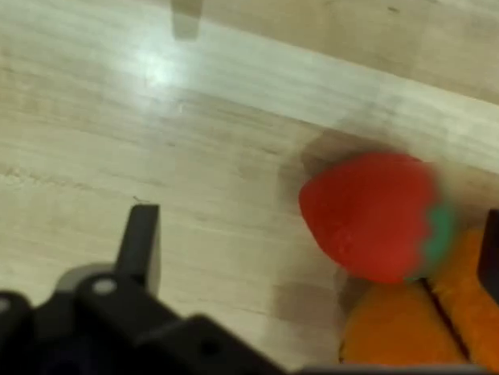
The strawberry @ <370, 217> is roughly 4.4 cm across.
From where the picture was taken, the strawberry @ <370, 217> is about 19.2 cm away.
